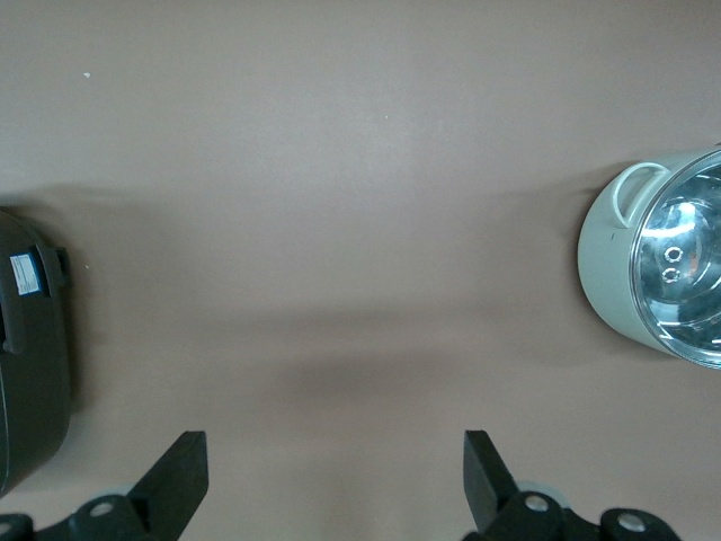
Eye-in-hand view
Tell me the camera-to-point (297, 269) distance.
58 centimetres.
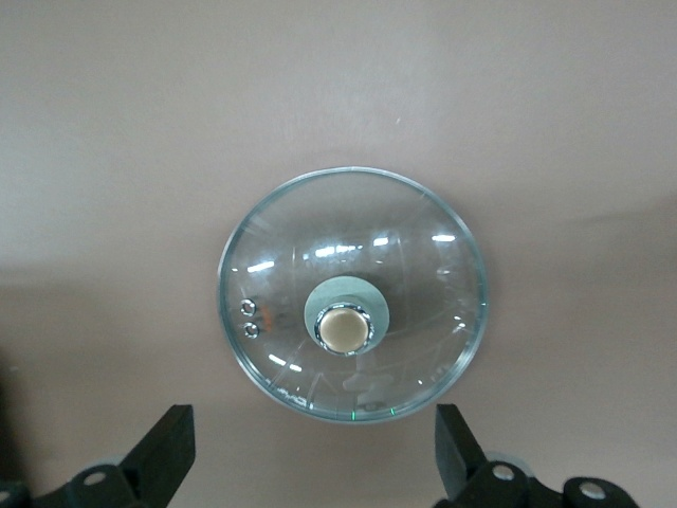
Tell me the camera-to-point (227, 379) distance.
40 centimetres.
